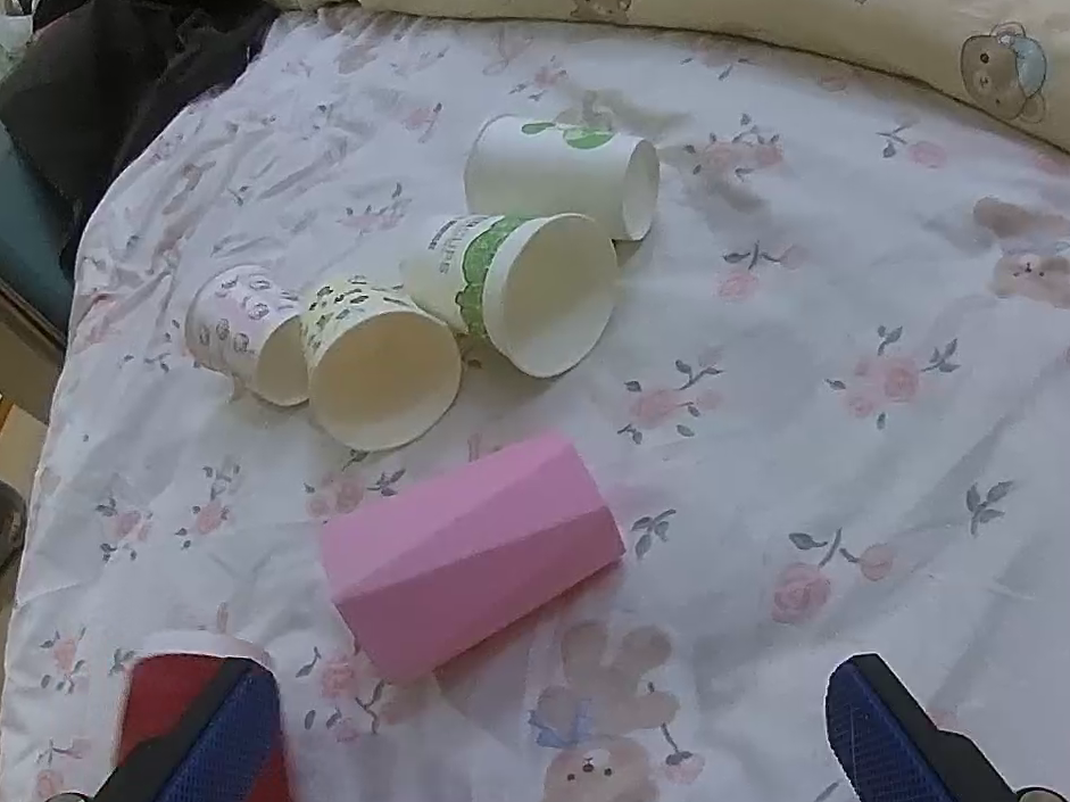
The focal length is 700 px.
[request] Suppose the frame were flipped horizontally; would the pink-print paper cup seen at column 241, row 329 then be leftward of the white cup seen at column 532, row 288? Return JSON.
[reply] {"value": "no"}
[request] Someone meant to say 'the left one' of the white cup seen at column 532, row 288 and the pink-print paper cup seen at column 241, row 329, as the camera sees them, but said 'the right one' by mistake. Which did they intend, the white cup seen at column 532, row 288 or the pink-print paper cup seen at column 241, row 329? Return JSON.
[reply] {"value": "the pink-print paper cup"}
